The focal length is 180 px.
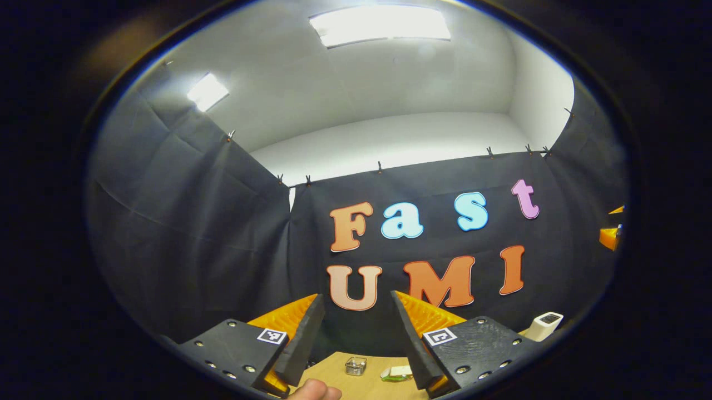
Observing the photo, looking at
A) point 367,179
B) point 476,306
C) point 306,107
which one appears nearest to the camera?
point 476,306

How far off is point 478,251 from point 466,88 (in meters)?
2.103

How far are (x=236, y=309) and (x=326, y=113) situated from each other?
224.3 cm

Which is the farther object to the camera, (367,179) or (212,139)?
(367,179)

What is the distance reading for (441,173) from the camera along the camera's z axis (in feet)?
3.143

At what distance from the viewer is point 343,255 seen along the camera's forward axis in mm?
937

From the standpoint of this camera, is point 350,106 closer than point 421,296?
No

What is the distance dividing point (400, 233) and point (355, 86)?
1737mm

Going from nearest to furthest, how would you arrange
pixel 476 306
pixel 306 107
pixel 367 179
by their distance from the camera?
pixel 476 306 → pixel 367 179 → pixel 306 107

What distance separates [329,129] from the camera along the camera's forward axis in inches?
81.92

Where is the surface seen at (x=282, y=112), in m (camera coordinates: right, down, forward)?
(-0.887, -1.223, 1.735)

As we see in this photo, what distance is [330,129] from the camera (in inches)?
81.78

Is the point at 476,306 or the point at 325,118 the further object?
the point at 325,118

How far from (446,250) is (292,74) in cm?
213.0

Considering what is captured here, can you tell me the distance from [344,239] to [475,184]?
85.6 cm

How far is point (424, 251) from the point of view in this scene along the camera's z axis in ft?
2.599

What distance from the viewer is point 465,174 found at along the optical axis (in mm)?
904

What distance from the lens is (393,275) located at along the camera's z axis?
2.613 feet

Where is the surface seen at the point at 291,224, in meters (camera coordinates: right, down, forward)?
(-0.441, 0.180, 1.144)

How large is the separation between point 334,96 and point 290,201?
139.6 cm

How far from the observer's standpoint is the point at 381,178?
1.086 metres

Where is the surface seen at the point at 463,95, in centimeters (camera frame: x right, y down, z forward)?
(133.2, -150.4, 149.0)

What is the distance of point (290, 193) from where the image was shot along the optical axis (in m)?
1.399
